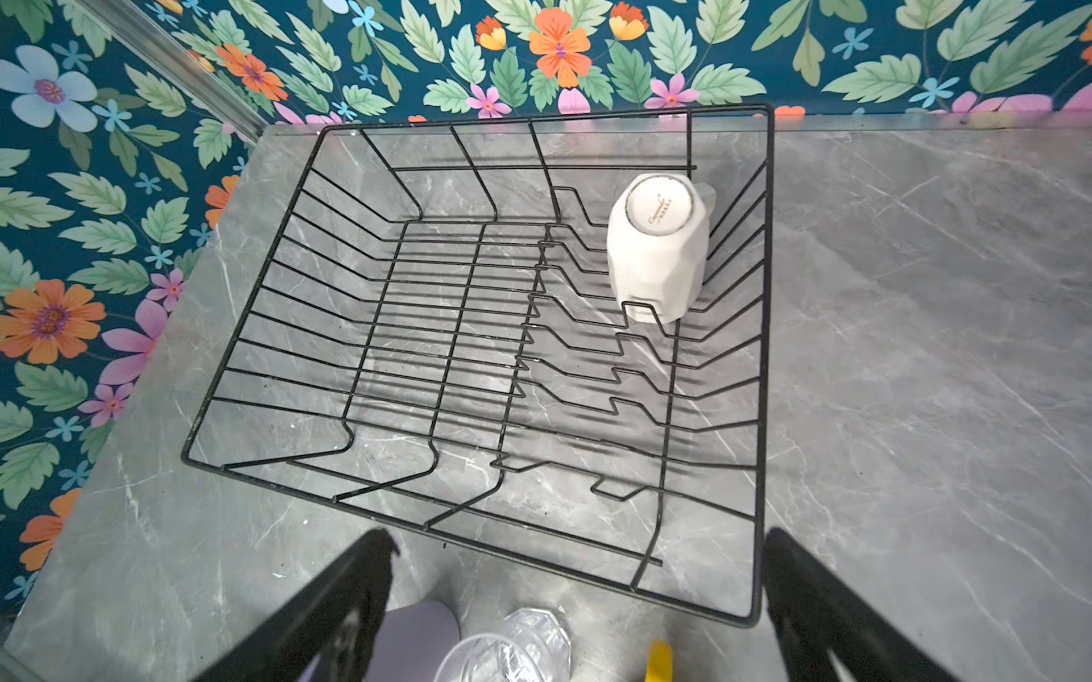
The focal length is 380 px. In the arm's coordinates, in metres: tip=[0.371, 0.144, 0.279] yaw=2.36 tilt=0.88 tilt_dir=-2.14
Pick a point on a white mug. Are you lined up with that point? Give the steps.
White mug: at (658, 248)
Where the gripper would land if lowered straight down: (646, 509)
Error right in the picture ≈ 0.031 m
Error up in the picture ≈ 0.155 m
Picture right, in the arm's axes = (cos(yaw), sin(yaw)) = (cos(2.36), sin(2.36)) = (-0.710, 0.704)
Picture up, in the arm's axes = (-sin(yaw), cos(yaw)) = (-0.704, -0.710)
Move = error right * picture right + error up * picture up = 0.031 * (-0.710, 0.704) + 0.155 * (-0.704, -0.710) = (-0.131, -0.088) m
New position = tip + move = (0.371, 0.144) + (-0.131, -0.088) = (0.240, 0.056) m
Length of the move = sqrt((-0.131)^2 + (-0.088)^2) = 0.158 m
Lined up (within 0.02 m)? 0.158 >= 0.02, so no
